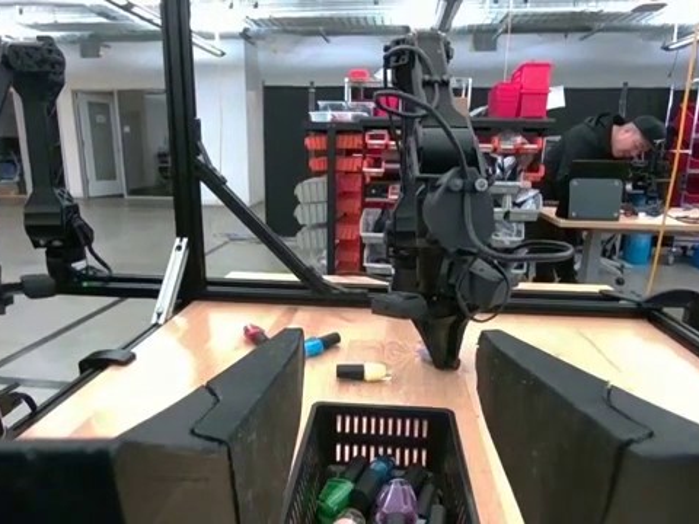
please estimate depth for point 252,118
495.5 centimetres
